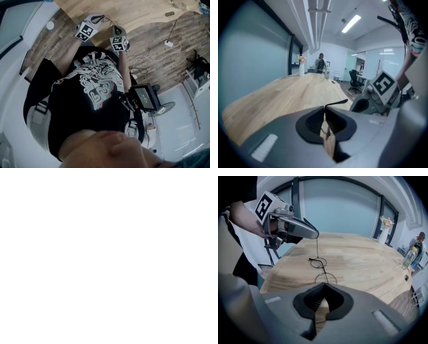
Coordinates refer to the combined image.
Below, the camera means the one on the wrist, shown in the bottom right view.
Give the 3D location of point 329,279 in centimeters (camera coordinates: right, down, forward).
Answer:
(1.5, 5.8, 13.5)

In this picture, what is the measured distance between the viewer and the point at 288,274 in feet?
0.459

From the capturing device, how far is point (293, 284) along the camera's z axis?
11.7 centimetres

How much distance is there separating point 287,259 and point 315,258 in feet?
0.432

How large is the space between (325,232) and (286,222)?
0.588m

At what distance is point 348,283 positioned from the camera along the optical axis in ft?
0.400

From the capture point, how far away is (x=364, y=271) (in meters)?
0.146

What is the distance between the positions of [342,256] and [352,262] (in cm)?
5.4

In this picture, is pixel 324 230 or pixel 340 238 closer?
pixel 340 238

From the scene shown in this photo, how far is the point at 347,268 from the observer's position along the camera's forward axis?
162mm

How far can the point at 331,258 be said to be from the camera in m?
0.201

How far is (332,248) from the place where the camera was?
0.265 meters

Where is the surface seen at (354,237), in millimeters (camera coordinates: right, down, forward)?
(320, -224, 450)

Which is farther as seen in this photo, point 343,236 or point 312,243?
point 343,236

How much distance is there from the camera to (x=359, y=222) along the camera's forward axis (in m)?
0.751

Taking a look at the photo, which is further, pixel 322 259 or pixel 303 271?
pixel 322 259

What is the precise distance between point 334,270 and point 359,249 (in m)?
0.230
